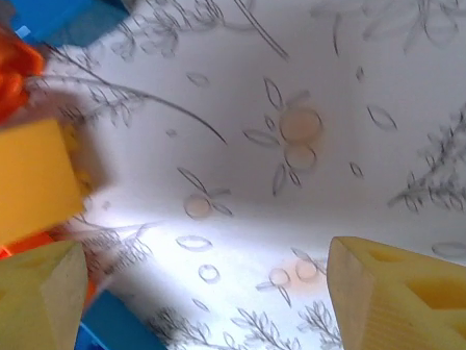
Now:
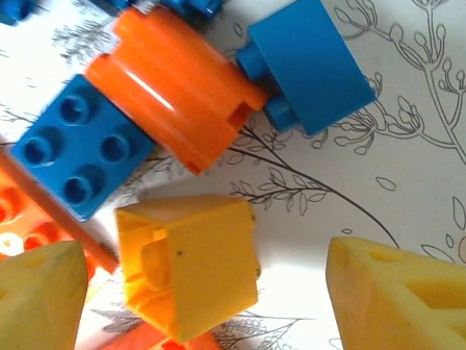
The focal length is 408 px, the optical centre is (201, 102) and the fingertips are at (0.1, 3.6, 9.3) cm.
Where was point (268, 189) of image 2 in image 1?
[92, 107]
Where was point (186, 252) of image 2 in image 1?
out of view
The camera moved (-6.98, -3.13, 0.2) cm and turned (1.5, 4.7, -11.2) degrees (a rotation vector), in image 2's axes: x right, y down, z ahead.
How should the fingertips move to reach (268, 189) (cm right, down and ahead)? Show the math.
Match in image 1: (92, 107)
Lens distortion: small
With the camera's turn undone = (92, 107) rotated by (-1.5, -4.7, 11.2) degrees = (56, 93)
Parallax in x = 56 − 268 = -212 px
Pixels from centre = 56 − 201 = -145 px
Depth = (focal length × move right − pixels from centre × move ahead) ÷ parallax = (408 × (-6.98) − (-145) × 0.2) ÷ (-212) = (-2847.84 − (-29)) ÷ (-212) = -2818.84 ÷ (-212) = 13.3 cm
Right of the camera = (x − centre x) × depth ÷ focal length = (268 − 201) × 13.3 ÷ 408 = 2.2 cm
Down from the camera = (y − centre y) × depth ÷ focal length = (189 − 102) × 13.3 ÷ 408 = 2.8 cm
Offset = (right, down, depth) − fingertips = (2.2, 2.8, 13.3) − (0.1, 3.6, 9.3) = (2.1, -0.8, 4.0) cm
Between the fingers? no
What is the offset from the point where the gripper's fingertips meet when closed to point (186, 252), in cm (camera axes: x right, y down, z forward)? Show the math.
Match in image 1: out of view, so can't triangulate
Estimated depth ≈ 10.7 cm
Right of the camera = (x − centre x) × depth ÷ focal length = (186 − 201) × 10.7 ÷ 408 = -0.4 cm
Down from the camera = (y − centre y) × depth ÷ focal length = (252 − 102) × 10.7 ÷ 408 = 3.9 cm
Offset = (right, down, depth) − fingertips = (-0.4, 3.9, 10.7) − (0.1, 3.6, 9.3) = (-0.5, 0.3, 1.4) cm
Between the fingers? maybe
